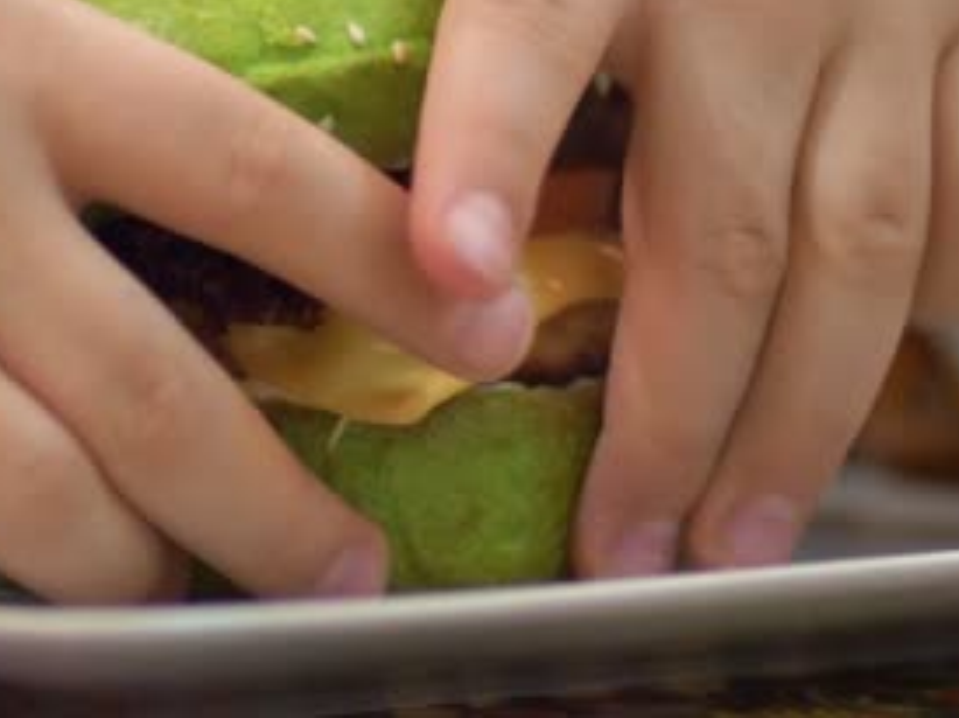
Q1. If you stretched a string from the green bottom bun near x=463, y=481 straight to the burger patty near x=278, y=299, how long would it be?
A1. approx. 28 millimeters

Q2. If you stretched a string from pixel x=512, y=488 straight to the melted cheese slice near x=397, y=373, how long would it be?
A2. approx. 19 millimeters

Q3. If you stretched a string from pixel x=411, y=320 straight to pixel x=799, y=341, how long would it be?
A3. approx. 53 millimeters

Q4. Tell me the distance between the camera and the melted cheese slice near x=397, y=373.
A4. approx. 336 millimeters

